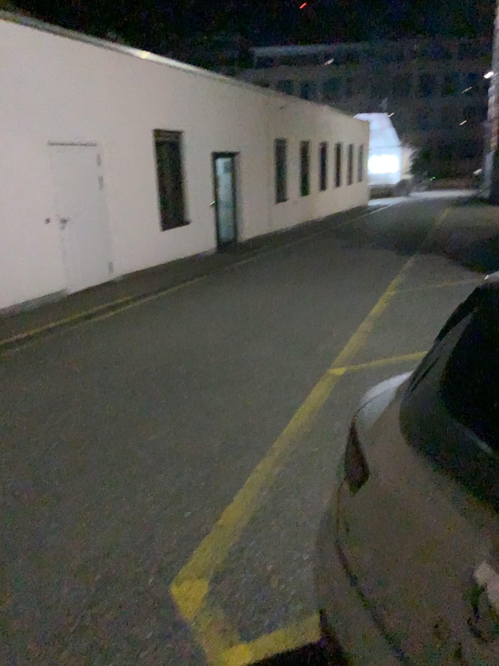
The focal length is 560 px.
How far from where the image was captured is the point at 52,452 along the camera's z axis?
11.0ft

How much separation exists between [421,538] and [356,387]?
3.34 meters

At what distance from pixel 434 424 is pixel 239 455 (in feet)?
7.39

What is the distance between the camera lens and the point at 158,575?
2.27 meters

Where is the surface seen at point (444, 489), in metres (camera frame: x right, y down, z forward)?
(0.35, 0.29, 1.00)

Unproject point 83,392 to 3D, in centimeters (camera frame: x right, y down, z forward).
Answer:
(-130, 53, 437)

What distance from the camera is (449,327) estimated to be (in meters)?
1.32

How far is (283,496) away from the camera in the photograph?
2.82m

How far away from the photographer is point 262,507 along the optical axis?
274 cm

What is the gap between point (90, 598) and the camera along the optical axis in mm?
2158

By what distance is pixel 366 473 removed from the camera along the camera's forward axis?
3.90 feet

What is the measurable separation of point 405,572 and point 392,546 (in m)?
0.07

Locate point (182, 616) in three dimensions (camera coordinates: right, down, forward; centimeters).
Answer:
(-24, 107, 204)

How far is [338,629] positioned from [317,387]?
126 inches

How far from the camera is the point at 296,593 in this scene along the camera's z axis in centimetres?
213

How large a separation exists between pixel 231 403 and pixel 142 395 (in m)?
0.72

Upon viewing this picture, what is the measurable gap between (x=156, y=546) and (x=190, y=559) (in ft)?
0.61

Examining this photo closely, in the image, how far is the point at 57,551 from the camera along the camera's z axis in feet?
8.01
